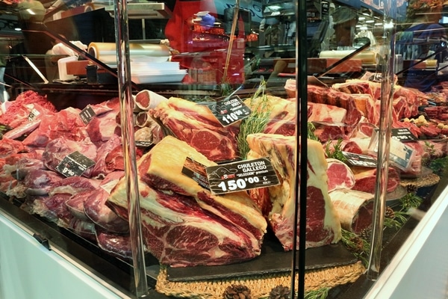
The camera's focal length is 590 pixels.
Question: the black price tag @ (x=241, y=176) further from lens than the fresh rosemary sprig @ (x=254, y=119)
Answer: nope

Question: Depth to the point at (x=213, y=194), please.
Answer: 39.3 inches

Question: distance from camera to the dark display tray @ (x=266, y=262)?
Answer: 37.7 inches

